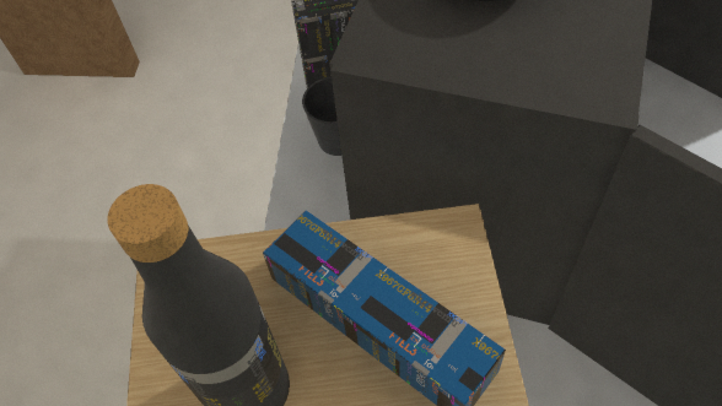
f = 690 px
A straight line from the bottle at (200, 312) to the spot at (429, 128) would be 12 inches long.
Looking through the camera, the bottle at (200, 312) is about 13 inches away.
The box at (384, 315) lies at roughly 18 inches from the camera.
